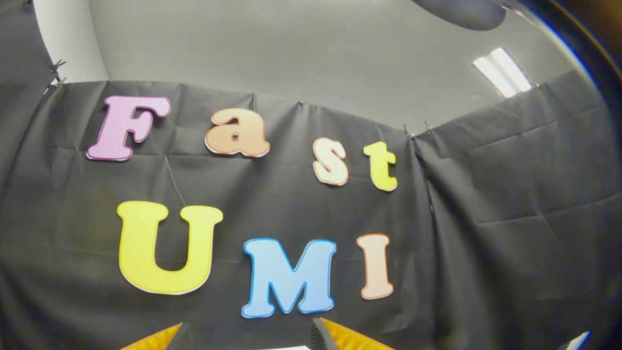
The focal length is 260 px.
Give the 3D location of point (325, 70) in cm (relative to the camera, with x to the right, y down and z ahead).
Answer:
(19.0, -112.6, 220.9)

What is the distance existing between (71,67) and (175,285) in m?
1.914

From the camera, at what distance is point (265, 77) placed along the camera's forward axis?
2.237 metres

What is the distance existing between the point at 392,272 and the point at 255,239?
0.654m

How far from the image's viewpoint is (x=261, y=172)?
943mm

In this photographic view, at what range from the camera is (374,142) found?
1.321 m

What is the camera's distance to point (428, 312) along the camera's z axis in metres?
0.942

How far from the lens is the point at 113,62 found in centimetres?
163.0

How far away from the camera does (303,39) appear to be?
1.893 metres

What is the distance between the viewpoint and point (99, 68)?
152.7 centimetres

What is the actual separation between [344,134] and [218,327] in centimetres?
109.4

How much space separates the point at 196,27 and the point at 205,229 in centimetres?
192.0

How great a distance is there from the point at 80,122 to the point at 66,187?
32.8 centimetres

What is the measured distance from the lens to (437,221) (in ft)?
3.832

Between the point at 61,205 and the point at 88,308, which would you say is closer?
the point at 88,308

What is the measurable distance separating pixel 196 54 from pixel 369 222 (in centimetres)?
209.4

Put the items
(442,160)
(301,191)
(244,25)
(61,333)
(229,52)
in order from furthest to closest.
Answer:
1. (229,52)
2. (244,25)
3. (442,160)
4. (301,191)
5. (61,333)

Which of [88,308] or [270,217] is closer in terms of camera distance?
[88,308]

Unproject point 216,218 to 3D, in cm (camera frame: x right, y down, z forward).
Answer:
(-31.2, 16.0, 77.7)

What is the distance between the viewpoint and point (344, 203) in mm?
1067

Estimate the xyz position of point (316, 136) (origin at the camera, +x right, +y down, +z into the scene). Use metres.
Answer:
(0.029, -0.202, 1.152)

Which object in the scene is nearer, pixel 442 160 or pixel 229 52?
pixel 442 160

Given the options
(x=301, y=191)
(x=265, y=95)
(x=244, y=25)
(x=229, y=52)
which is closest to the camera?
(x=301, y=191)
